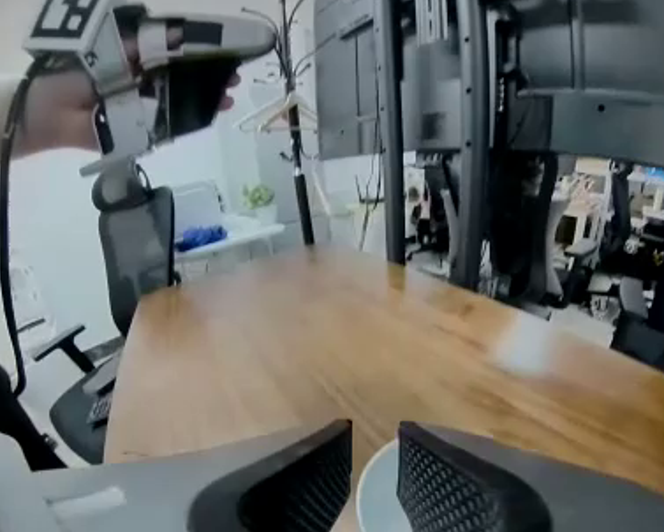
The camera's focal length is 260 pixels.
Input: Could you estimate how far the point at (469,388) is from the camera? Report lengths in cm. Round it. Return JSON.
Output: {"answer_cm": 23}
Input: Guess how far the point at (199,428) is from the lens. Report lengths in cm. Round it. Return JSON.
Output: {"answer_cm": 24}
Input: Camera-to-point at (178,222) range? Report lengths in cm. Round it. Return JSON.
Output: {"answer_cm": 101}
